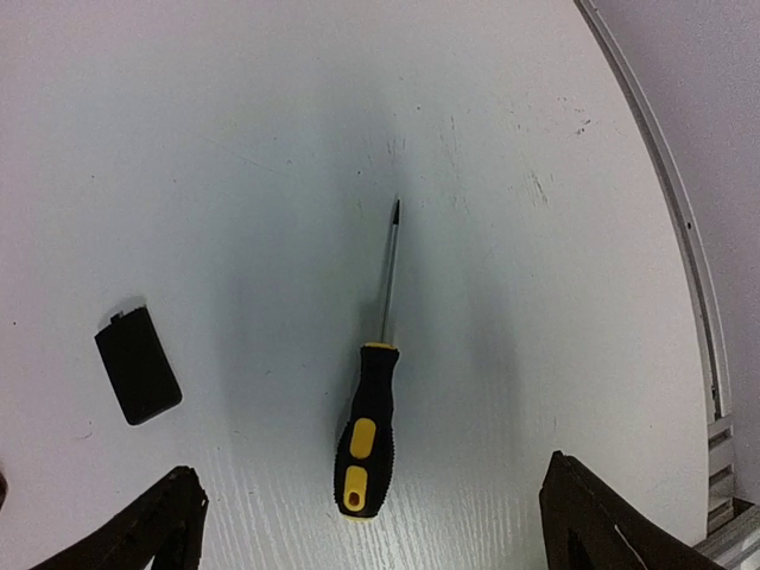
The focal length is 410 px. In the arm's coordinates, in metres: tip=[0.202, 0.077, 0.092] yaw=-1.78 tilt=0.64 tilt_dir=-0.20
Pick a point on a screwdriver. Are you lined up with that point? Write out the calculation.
Screwdriver: pixel (368, 428)
Where the gripper would land if lowered straight down: (372, 436)
Offset right in the image ≈ -0.002 m
Offset up in the image ≈ 0.004 m
Image right, in the arm's axes = (cos(yaw), sin(yaw)) = (cos(-1.78), sin(-1.78)) = (-0.208, -0.978)
Image up, in the arm's axes = (-sin(yaw), cos(yaw)) = (0.978, -0.208)
Move = offset right × image right + offset up × image up = -0.002 × (-0.208, -0.978) + 0.004 × (0.978, -0.208) = (0.004, 0.001) m
New position = tip + move = (0.202, 0.077) + (0.004, 0.001) = (0.206, 0.078) m
Distance to move = √(0.004² + 0.001²) = 0.004 m
Lined up (within 0.02 m)? 0.004 < 0.02, so yes
